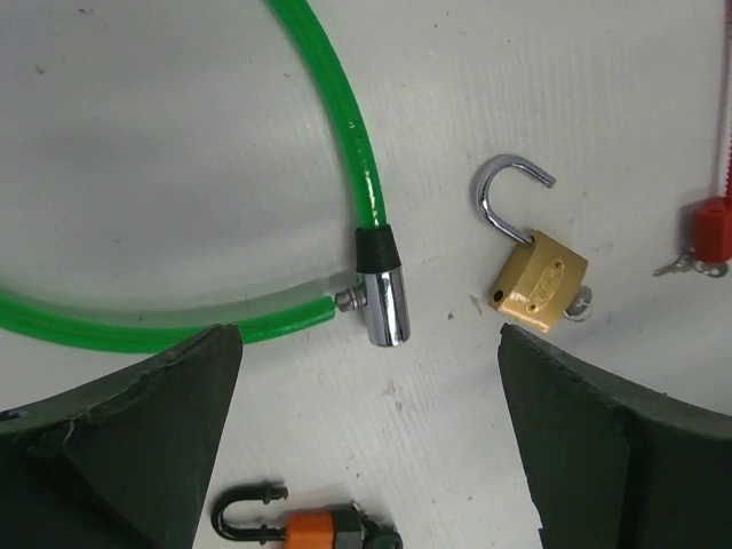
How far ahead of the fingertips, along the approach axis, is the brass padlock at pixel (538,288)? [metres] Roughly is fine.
0.07
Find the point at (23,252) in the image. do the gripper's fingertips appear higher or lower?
lower
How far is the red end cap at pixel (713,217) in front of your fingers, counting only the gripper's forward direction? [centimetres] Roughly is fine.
11
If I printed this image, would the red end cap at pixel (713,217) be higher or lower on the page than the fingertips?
higher
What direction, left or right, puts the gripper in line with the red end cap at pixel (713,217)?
right
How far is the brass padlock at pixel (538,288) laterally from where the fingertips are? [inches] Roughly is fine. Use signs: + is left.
-4
